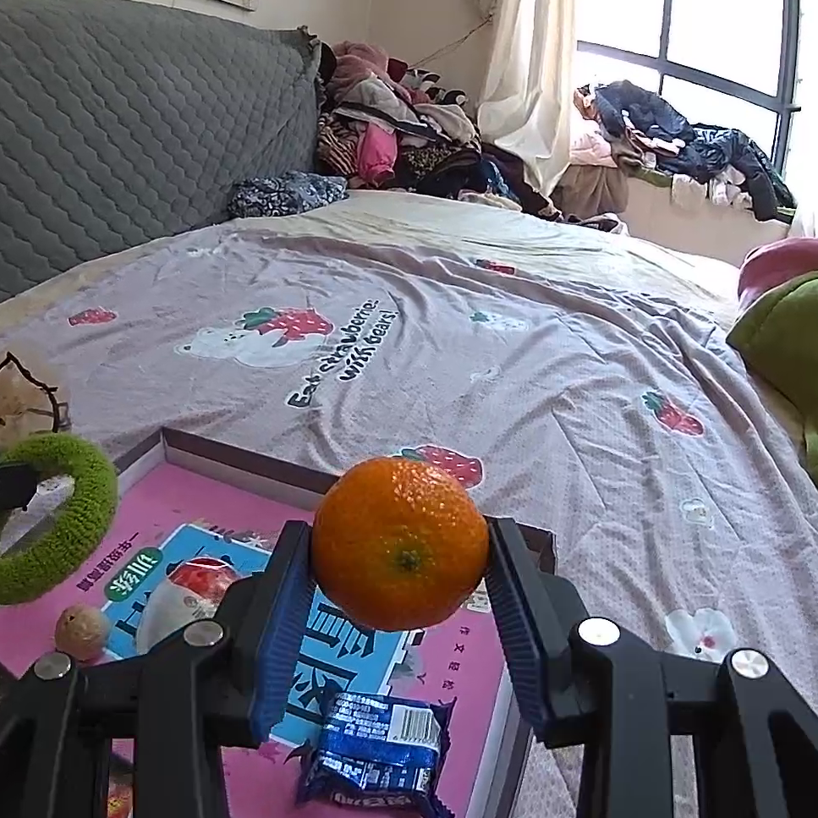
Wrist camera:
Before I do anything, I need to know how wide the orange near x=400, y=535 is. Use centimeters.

3.8 cm, roughly.

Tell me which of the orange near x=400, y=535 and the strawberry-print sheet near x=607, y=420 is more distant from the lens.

The more distant is the strawberry-print sheet.

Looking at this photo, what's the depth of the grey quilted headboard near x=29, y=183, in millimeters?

About 683 mm from the camera.

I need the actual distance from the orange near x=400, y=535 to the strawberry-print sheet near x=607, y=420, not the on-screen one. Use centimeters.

Approximately 43.3 cm.

